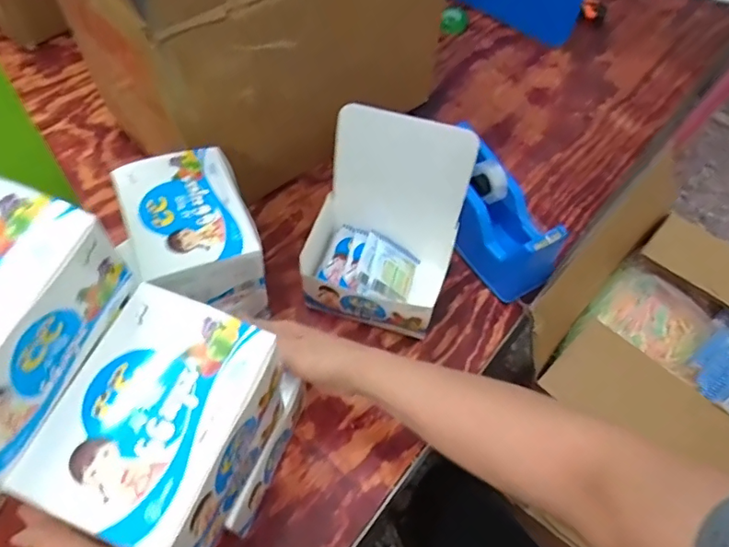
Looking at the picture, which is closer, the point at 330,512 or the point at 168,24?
the point at 168,24

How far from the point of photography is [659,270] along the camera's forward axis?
0.761 metres

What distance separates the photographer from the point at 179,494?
0.988 ft

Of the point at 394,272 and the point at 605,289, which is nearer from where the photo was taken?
the point at 394,272

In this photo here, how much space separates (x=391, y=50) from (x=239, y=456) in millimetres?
632

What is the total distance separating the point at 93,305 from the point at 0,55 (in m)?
0.758

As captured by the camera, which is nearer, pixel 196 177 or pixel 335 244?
pixel 196 177

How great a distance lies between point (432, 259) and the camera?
62.0 cm

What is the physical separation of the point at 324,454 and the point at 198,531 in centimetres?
21.2

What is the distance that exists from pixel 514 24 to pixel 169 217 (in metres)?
0.900

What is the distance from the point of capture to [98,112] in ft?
2.515

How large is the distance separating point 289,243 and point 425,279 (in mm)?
172

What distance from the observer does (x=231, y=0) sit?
475 millimetres

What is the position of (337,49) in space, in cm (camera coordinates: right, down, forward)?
(-4.2, -34.4, 81.6)

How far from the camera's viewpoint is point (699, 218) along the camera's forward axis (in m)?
1.671

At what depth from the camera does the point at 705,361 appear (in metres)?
0.712

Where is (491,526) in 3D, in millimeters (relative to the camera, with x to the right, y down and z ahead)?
(143, 286, 601)

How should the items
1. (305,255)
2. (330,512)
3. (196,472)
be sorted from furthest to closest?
1. (305,255)
2. (330,512)
3. (196,472)

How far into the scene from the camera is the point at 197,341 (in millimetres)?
342

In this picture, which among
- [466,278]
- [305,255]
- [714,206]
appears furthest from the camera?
[714,206]

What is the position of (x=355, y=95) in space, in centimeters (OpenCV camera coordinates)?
(-1.4, -28.8, 85.9)

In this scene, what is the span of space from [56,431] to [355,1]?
0.665 metres

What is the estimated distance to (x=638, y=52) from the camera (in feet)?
3.450
